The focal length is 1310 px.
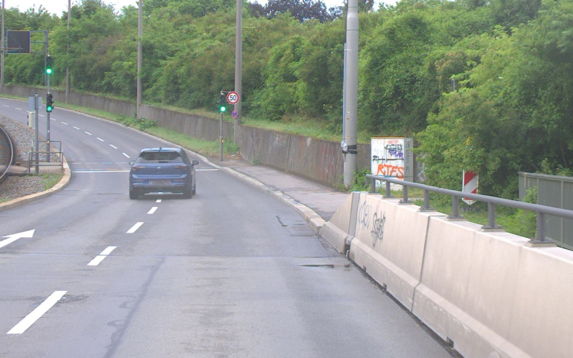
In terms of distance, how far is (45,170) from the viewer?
168ft

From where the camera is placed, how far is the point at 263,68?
66.4 meters

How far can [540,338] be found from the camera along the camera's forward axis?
7752 mm

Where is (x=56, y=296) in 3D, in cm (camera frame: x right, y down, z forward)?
(-232, 118, 1314)

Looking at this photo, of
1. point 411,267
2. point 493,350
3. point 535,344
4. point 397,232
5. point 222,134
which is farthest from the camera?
point 222,134

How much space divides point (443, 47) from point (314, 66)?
36.5ft

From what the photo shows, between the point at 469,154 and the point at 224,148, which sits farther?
the point at 224,148

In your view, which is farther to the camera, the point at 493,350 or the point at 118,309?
the point at 118,309

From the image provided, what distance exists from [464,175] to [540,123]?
7.99 ft

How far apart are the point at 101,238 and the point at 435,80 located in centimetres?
2004

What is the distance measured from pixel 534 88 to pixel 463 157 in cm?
184

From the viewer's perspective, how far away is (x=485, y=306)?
30.8ft

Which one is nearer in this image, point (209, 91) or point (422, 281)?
point (422, 281)

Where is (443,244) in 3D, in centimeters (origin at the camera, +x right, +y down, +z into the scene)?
(138, 57, 1156)

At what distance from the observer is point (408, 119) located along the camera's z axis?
135 feet

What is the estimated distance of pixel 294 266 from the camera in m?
16.7

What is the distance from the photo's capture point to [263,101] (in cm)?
6827

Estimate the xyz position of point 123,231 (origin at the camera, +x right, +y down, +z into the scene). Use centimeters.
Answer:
(-282, 90, 2257)

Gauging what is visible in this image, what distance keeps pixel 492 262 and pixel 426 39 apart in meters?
31.0

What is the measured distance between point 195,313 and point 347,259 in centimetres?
586

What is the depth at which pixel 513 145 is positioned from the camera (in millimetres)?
24536

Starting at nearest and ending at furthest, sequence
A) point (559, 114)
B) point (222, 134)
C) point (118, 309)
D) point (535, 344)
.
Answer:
point (535, 344) → point (118, 309) → point (559, 114) → point (222, 134)

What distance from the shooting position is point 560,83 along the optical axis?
2404 cm
